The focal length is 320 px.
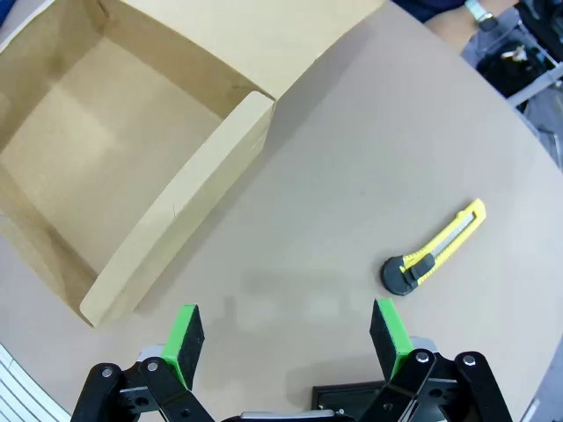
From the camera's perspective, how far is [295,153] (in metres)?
0.281

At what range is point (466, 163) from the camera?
31.1 cm

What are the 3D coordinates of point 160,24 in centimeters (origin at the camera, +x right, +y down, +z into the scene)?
(-9.0, -14.3, 19.4)

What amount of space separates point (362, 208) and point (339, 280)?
0.067m

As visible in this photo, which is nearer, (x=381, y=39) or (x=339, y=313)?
(x=339, y=313)

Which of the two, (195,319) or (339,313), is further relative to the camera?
(339,313)

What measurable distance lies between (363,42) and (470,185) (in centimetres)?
19.9

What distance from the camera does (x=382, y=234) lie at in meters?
0.282

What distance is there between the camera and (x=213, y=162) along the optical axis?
182 millimetres

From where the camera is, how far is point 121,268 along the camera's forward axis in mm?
163

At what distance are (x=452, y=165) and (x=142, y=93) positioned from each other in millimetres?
324

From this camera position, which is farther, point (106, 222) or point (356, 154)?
point (356, 154)

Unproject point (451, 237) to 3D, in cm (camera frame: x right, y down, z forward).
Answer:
(17.0, 2.0, 28.9)

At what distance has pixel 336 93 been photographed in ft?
0.974

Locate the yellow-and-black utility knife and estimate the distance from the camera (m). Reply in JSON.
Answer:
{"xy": [436, 255], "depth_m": 0.283}

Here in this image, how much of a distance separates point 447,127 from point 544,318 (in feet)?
0.929

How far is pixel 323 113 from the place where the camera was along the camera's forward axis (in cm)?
29.1

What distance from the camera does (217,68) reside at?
0.672ft
